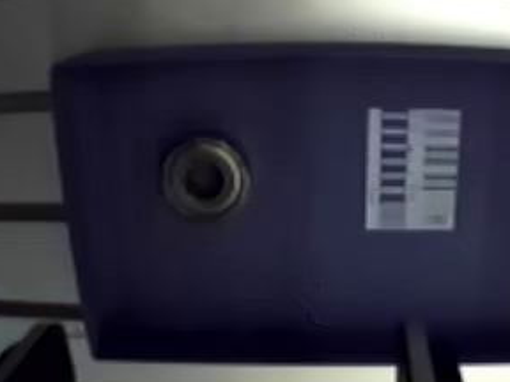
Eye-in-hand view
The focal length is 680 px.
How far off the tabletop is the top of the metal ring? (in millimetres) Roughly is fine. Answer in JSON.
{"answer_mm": 17}
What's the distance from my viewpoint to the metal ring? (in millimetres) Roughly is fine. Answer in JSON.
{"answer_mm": 263}
